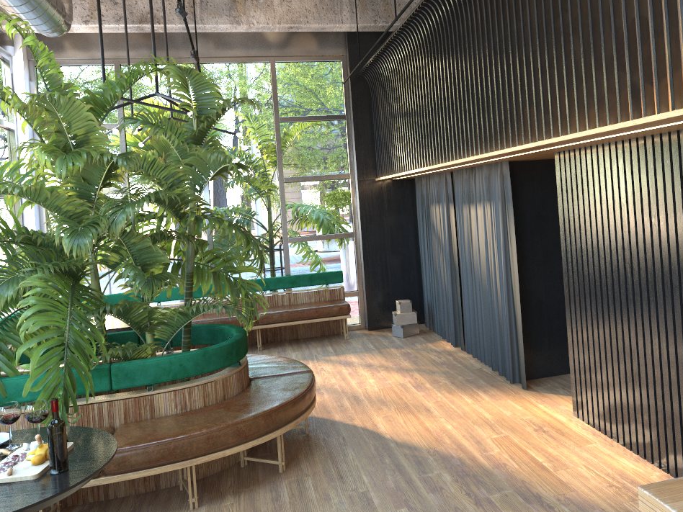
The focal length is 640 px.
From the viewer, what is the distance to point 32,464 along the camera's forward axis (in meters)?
2.87

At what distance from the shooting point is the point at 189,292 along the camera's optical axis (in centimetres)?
518

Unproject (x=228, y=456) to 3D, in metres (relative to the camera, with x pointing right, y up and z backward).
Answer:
(-0.76, -1.37, -4.64)

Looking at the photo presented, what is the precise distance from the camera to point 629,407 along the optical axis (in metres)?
4.10

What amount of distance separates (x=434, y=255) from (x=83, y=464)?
565 cm

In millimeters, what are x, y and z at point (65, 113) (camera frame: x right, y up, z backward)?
(-1926, 1005, -4624)

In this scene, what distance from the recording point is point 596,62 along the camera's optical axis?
10.4ft

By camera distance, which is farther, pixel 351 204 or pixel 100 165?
pixel 351 204

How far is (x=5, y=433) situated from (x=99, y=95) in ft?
9.73

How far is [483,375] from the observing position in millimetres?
6179

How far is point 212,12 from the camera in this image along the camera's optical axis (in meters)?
7.56

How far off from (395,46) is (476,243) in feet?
7.71

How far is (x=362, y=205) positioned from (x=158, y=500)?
202 inches

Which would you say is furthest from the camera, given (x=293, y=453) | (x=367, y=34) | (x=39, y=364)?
(x=367, y=34)

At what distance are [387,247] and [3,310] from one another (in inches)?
202

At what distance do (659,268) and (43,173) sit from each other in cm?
429

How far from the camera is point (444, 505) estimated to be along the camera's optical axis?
12.2 feet

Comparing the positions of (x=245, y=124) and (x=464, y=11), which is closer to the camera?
(x=464, y=11)

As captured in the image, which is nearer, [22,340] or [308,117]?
[22,340]

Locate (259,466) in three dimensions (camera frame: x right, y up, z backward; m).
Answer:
(-0.55, -1.43, -4.60)

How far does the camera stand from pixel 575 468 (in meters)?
4.00

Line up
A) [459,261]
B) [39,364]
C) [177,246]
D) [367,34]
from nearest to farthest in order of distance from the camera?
[39,364] → [177,246] → [459,261] → [367,34]

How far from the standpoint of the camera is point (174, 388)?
4411mm
